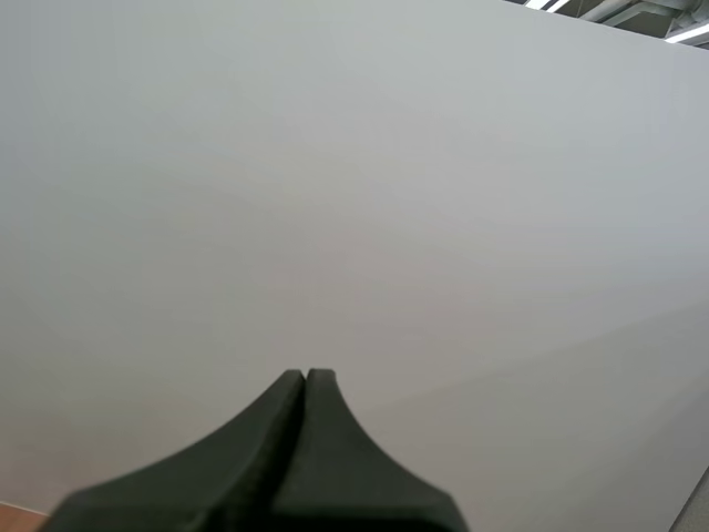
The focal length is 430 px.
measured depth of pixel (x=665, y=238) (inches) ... 17
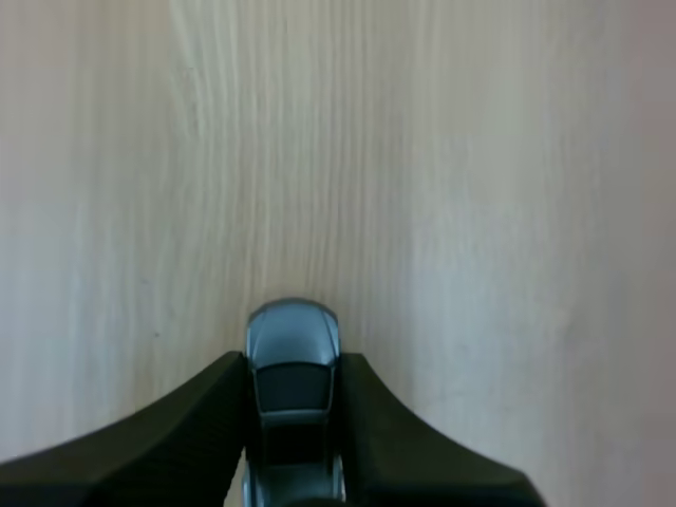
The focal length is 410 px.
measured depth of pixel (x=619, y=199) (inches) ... 6
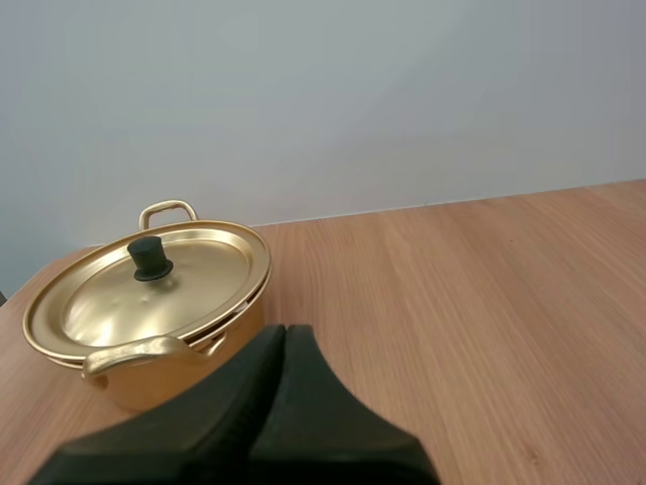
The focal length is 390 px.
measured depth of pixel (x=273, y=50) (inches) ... 16
